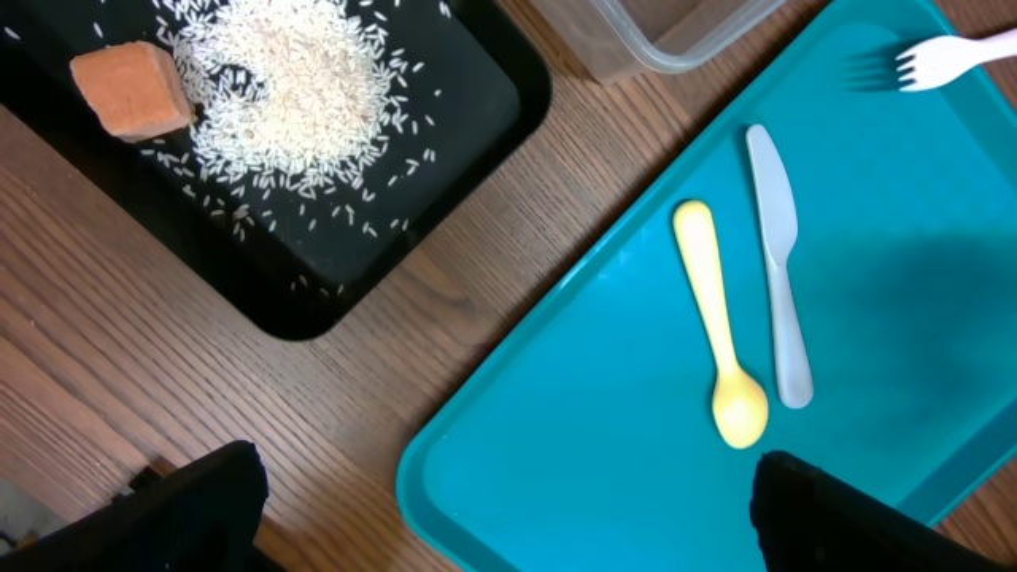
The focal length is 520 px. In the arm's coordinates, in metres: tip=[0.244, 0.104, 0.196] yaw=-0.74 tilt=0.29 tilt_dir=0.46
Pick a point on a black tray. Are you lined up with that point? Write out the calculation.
Black tray: at (485, 69)
Going straight down, the gripper lands at: (469, 281)
Error right in the picture ~ 0.009 m
Error up in the picture ~ 0.114 m
Picture right, in the arm's axes = (cos(yaw), sin(yaw)) = (cos(-0.74), sin(-0.74)) = (0.738, -0.674)
Picture up, in the arm's axes = (-sin(yaw), cos(yaw)) = (0.674, 0.738)
Move = error right * picture right + error up * picture up = 0.009 * (0.738, -0.674) + 0.114 * (0.674, 0.738) = (0.083, 0.078) m
Goal = tip + move = (0.244, 0.104) + (0.083, 0.078) = (0.327, 0.182) m
Length of the move = sqrt(0.083**2 + 0.078**2) = 0.114 m
Lined up (within 0.02 m)? 0.114 >= 0.02, so no
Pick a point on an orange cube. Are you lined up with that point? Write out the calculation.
Orange cube: at (124, 73)
Going straight down, the gripper lands at: (469, 281)
Error right in the picture ~ -0.157 m
Error up in the picture ~ 0.102 m
Picture right, in the arm's axes = (cos(yaw), sin(yaw)) = (cos(-0.74), sin(-0.74)) = (0.738, -0.674)
Picture up, in the arm's axes = (-sin(yaw), cos(yaw)) = (0.674, 0.738)
Move = error right * picture right + error up * picture up = -0.157 * (0.738, -0.674) + 0.102 * (0.674, 0.738) = (-0.047, 0.181) m
Goal = tip + move = (0.244, 0.104) + (-0.047, 0.181) = (0.197, 0.285) m
Length of the move = sqrt((-0.047)**2 + 0.181**2) = 0.187 m
Lined up (within 0.02 m)? 0.187 >= 0.02, so no
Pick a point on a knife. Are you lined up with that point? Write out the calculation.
Knife: at (774, 199)
Going straight down, the gripper lands at: (469, 281)
Error right in the picture ~ 0.175 m
Error up in the picture ~ 0.047 m
Picture right, in the arm's axes = (cos(yaw), sin(yaw)) = (cos(-0.74), sin(-0.74)) = (0.738, -0.674)
Picture up, in the arm's axes = (-sin(yaw), cos(yaw)) = (0.674, 0.738)
Move = error right * picture right + error up * picture up = 0.175 * (0.738, -0.674) + 0.047 * (0.674, 0.738) = (0.161, -0.083) m
Goal = tip + move = (0.244, 0.104) + (0.161, -0.083) = (0.405, 0.021) m
Length of the move = sqrt(0.161**2 + (-0.083)**2) = 0.181 m
Lined up (within 0.02 m)? 0.181 >= 0.02, so no
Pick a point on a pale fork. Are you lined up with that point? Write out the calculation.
Pale fork: at (944, 56)
Going straight down, the gripper lands at: (469, 281)
Error right in the picture ~ 0.251 m
Error up in the picture ~ 0.123 m
Picture right, in the arm's axes = (cos(yaw), sin(yaw)) = (cos(-0.74), sin(-0.74)) = (0.738, -0.674)
Picture up, in the arm's axes = (-sin(yaw), cos(yaw)) = (0.674, 0.738)
Move = error right * picture right + error up * picture up = 0.251 * (0.738, -0.674) + 0.123 * (0.674, 0.738) = (0.268, -0.078) m
Goal = tip + move = (0.244, 0.104) + (0.268, -0.078) = (0.512, 0.026) m
Length of the move = sqrt(0.268**2 + (-0.078)**2) = 0.279 m
Lined up (within 0.02 m)? 0.279 >= 0.02, so no
